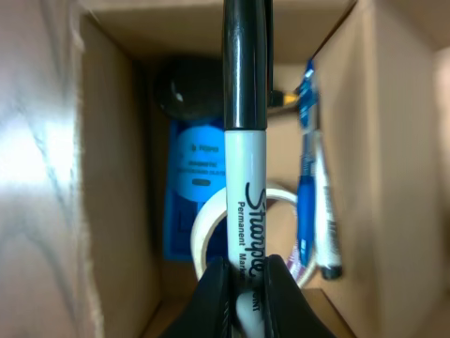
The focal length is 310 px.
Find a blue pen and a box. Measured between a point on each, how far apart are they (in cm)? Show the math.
Blue pen: pixel (305, 206), depth ≈ 20.4 cm
Box: pixel (388, 104), depth ≈ 16.5 cm
Offset in the image plane ≈ 7.1 cm
Depth offset = 20.4 - 16.5 = 3.9 cm
Straight-line distance = √(offset in the image plane² + depth offset²) = √(7.1² + 3.9²) = 8.1 cm
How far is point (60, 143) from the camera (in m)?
0.240
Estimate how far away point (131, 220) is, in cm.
20.2
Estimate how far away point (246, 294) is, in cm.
8.0
